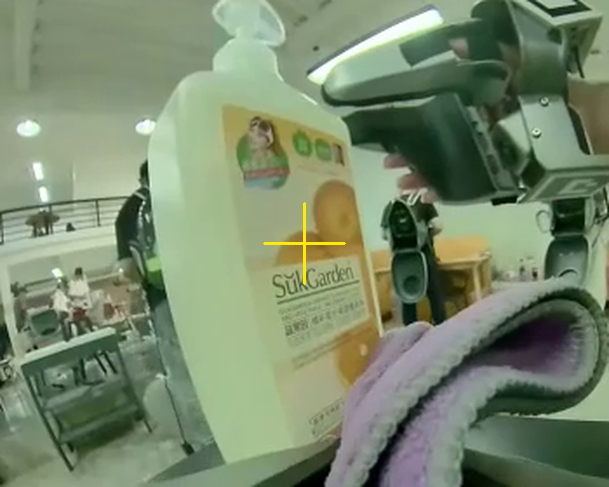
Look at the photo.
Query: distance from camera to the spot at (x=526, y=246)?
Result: 2.59 m.
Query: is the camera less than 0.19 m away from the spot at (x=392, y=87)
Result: Yes.
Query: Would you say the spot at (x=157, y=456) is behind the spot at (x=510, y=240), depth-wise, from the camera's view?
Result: No.
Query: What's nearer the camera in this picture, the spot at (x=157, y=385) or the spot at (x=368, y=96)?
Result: The spot at (x=368, y=96).
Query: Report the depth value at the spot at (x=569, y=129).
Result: 0.10 m.
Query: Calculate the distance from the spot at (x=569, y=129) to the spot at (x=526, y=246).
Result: 3.57 m.
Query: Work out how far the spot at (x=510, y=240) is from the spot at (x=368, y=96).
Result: 3.62 m.
